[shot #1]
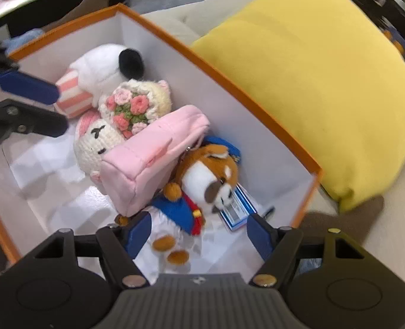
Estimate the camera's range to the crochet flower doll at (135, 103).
21.6 centimeters.
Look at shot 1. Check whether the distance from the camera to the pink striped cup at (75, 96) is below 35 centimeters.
Yes.
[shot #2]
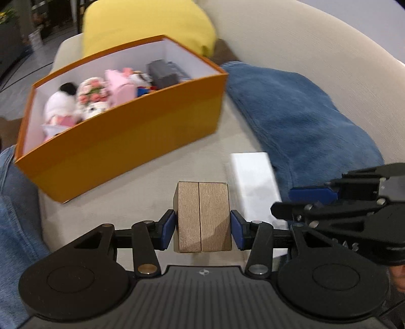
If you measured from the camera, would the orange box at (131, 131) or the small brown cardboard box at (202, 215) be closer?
The small brown cardboard box.
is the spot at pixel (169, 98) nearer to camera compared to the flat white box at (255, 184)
Yes.
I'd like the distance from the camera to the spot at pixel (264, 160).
25.5 centimeters.
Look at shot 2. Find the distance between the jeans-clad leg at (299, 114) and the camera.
23.9 centimeters.
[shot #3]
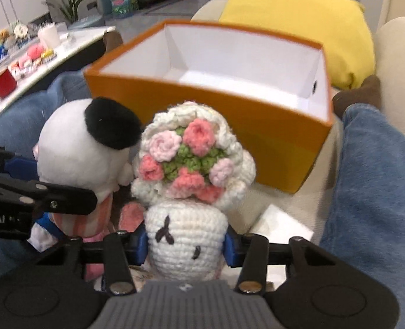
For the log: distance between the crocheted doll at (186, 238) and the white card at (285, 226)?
14.4 centimeters.
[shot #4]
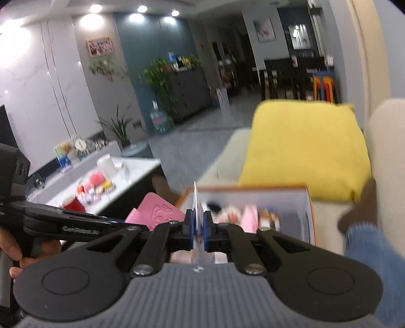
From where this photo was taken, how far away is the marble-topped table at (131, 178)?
95.1 centimeters.
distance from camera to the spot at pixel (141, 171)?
98.8 centimeters.
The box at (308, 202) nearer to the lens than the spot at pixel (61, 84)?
Yes.
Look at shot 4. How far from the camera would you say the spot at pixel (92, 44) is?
199.1 centimeters.
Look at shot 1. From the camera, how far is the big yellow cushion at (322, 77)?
26.7 centimeters.
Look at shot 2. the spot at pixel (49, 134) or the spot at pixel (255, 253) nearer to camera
The spot at pixel (255, 253).
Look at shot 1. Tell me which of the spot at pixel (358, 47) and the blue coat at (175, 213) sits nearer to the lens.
The blue coat at (175, 213).
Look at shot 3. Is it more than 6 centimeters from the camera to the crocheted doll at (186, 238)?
Yes.
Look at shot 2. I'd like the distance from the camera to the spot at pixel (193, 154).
28.8 centimeters.
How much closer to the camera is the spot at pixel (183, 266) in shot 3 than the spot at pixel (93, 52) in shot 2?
25.4 centimeters.
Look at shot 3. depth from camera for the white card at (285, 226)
20.5 centimeters.
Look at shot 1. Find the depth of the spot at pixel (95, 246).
7.7 centimeters.
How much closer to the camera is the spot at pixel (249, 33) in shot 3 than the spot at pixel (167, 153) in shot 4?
209.5 centimeters.
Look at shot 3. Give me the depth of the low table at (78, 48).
67.8 centimeters.
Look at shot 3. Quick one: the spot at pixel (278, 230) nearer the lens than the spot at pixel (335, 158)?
Yes.
